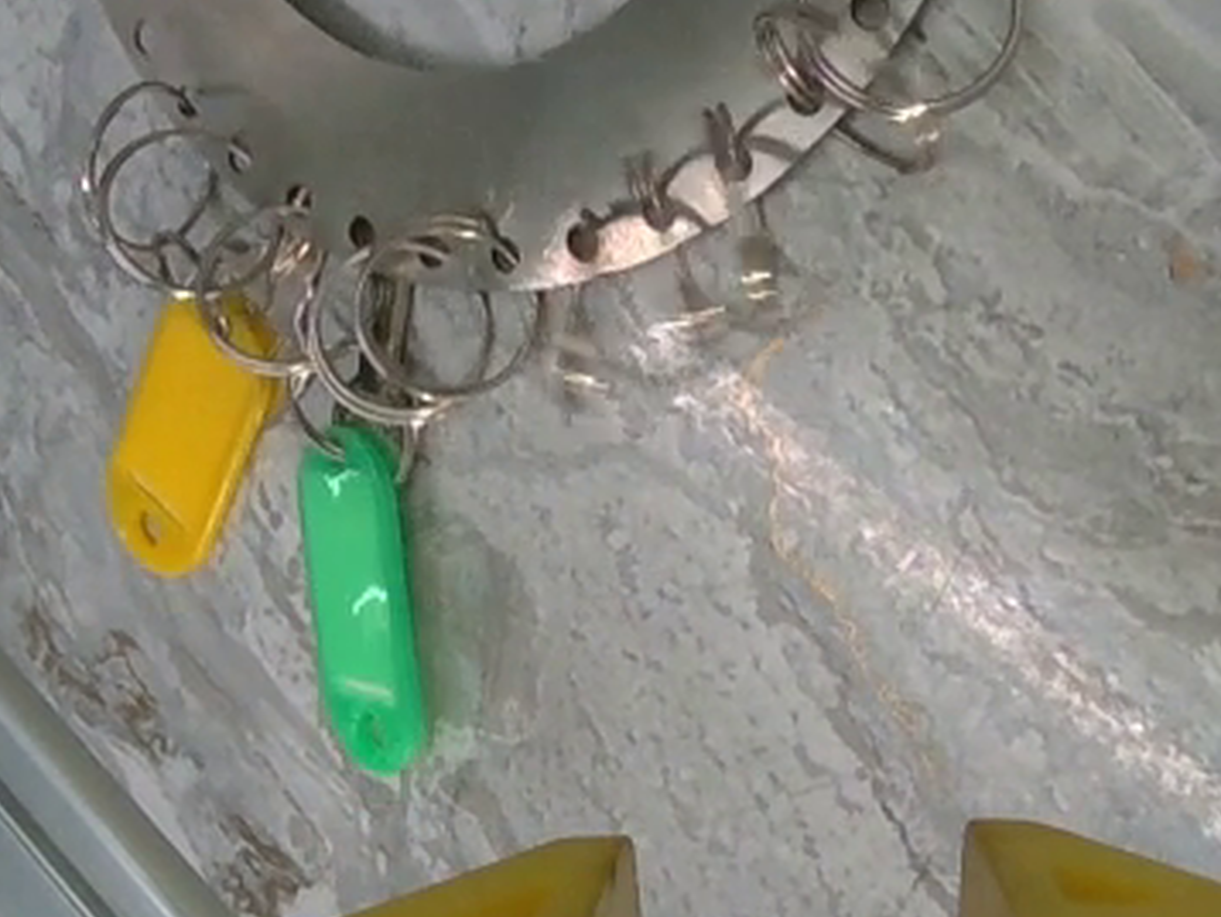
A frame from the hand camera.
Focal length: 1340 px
From this vantage point, how far off is the yellow key near (189, 439) in cm? Answer in JSON.
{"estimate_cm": 19.4}

Can you measure the green key near (367, 593) to the yellow key near (189, 439) in cm? Answer in JSON.
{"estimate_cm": 3.9}

Give the depth of the green key near (367, 593) relative to the camera. Measure in cm. Answer in JSON.
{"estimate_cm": 18.1}

Please tell me how long the green key near (367, 593) is. Measure in cm. Answer in JSON.
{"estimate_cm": 5.0}

